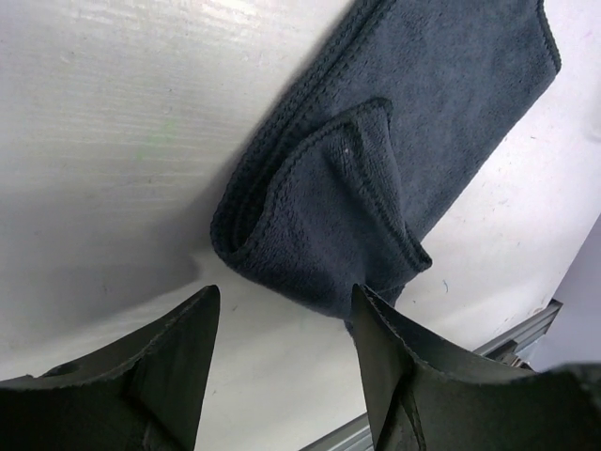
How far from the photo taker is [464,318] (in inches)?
15.75

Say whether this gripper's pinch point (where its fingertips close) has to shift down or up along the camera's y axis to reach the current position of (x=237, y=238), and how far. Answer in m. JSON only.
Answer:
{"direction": "up", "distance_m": 0.020}

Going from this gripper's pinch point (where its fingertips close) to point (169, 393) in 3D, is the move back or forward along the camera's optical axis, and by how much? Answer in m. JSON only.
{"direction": "back", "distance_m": 0.060}

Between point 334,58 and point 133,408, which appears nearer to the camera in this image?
point 133,408

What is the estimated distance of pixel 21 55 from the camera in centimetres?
9.3

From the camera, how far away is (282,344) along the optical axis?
0.710 ft

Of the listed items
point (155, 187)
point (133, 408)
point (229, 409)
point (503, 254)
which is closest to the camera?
point (133, 408)

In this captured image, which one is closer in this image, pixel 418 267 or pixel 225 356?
pixel 225 356

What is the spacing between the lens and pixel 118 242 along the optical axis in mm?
130

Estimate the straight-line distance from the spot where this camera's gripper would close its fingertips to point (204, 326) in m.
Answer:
0.038

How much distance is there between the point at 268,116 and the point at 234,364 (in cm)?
13.2

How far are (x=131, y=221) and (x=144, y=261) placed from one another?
0.059ft

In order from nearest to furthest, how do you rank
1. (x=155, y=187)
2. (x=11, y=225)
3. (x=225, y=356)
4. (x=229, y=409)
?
1. (x=11, y=225)
2. (x=155, y=187)
3. (x=225, y=356)
4. (x=229, y=409)

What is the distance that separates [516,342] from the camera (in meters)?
0.601

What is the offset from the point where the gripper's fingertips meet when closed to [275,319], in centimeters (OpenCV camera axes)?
(-0.9, 2.6, 5.4)

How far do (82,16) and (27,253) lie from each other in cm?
7.2

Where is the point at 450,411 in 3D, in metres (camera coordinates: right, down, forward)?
(0.021, 0.027, 0.054)

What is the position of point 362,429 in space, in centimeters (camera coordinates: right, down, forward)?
(5.3, 19.4, 35.1)

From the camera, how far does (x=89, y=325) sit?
13.7 centimetres

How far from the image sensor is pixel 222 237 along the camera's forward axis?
148 millimetres

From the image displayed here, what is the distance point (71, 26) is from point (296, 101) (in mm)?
77

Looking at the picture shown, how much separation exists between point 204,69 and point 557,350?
33.22 inches

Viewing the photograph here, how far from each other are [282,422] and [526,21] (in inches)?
11.61

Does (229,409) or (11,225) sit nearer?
(11,225)

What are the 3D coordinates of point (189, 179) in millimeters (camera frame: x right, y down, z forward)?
(-44, -18, 136)

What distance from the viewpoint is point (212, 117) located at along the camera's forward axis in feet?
0.430

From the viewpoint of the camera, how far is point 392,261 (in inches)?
7.97
